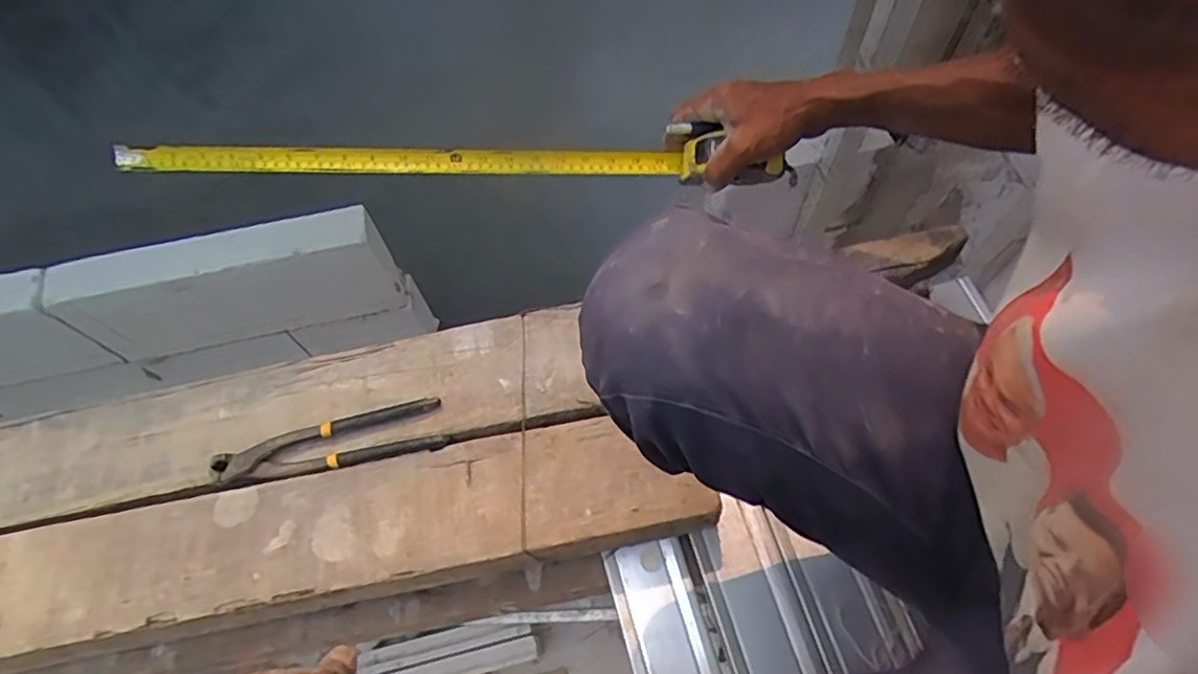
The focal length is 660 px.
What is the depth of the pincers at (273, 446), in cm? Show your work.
Opposite edges: (212, 473), (440, 401)
Real size ~ 23.1 cm
Apparent size = sqrt((440 - 212)**2 + (473 - 401)**2) = 239 px
Distance = focal length * real size / apparent size = 660 * 23.1 / 239 = 63.8 cm
